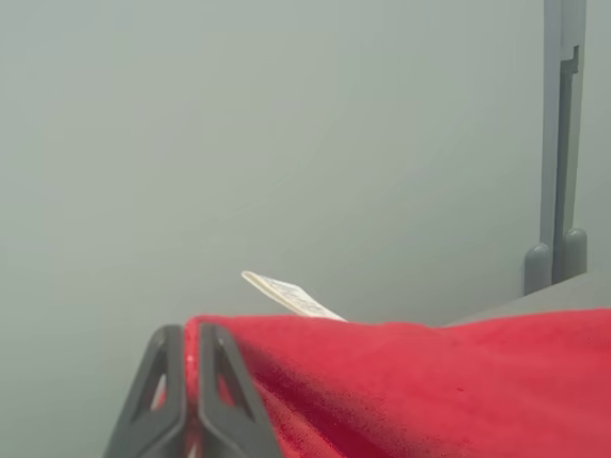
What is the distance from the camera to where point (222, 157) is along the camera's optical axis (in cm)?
59.5

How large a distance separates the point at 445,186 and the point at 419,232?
67mm

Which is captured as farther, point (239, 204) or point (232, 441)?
point (239, 204)

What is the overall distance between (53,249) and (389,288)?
0.442 m

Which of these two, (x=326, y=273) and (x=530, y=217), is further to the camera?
(x=530, y=217)

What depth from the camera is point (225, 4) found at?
1.787ft

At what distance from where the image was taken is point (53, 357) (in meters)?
0.577

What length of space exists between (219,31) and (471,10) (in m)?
0.309

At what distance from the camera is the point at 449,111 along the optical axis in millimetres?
705

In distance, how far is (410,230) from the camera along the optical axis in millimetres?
736

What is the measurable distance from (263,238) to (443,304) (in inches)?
12.03

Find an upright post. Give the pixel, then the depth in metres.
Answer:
[558, 107], 0.776 metres

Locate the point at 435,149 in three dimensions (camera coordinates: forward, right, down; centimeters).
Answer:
(71.4, 15.8, -9.7)

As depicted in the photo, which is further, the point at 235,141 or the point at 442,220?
the point at 442,220

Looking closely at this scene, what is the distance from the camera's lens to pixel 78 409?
0.611 meters

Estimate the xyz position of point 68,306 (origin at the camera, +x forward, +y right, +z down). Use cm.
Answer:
(56.8, -27.1, 9.0)

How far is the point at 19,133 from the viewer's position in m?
0.492

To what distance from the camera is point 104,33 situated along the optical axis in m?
0.496
